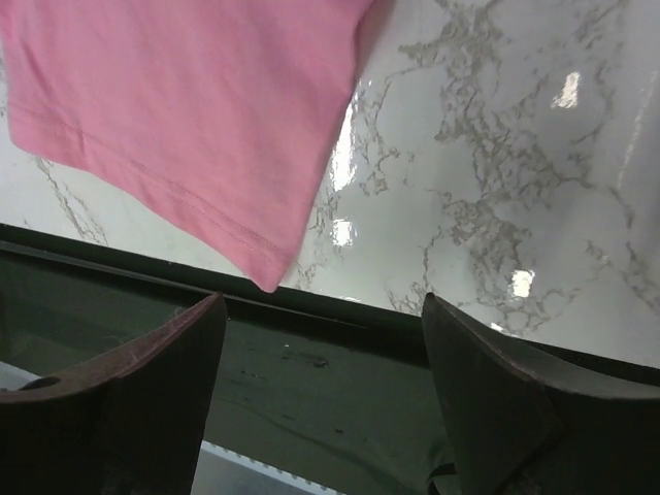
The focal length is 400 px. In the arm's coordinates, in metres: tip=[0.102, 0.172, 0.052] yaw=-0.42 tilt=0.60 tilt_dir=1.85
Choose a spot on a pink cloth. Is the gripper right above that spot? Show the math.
Pink cloth: pixel (202, 105)
Spot straight below the gripper: (362, 256)
Gap right in the image ≈ -0.079 m
Gap up in the image ≈ 0.064 m
Image right, in the arm's axes = (cos(yaw), sin(yaw)) = (cos(-0.42), sin(-0.42)) = (0.913, -0.408)
Image up, in the arm's axes = (-sin(yaw), cos(yaw)) = (0.408, 0.913)
Move = gap right × image right + gap up × image up = -0.079 × (0.913, -0.408) + 0.064 × (0.408, 0.913) = (-0.046, 0.091) m
Goal = tip + move = (0.102, 0.172) + (-0.046, 0.091) = (0.056, 0.263) m
Distance to move = √((-0.046)² + 0.091²) = 0.102 m
Lined up (within 0.02 m)? 0.102 ≥ 0.02, so no
